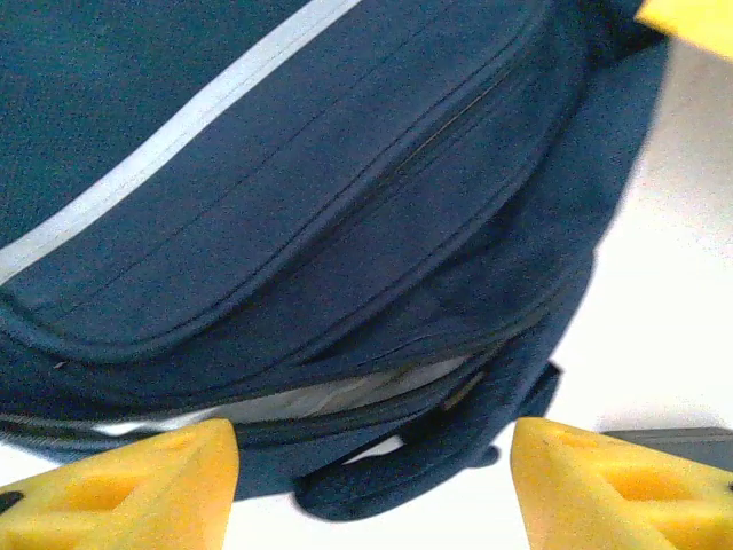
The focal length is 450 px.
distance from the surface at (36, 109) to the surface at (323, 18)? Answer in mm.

About 100 millimetres, straight-line.

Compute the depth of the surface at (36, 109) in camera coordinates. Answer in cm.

Roughly 14.6 centimetres from the viewpoint.

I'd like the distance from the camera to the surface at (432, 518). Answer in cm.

19.3 centimetres, roughly.

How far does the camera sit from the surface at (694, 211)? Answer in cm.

Around 21.8 centimetres.

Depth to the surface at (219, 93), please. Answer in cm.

Looks like 15.0 centimetres.

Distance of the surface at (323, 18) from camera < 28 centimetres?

Yes.

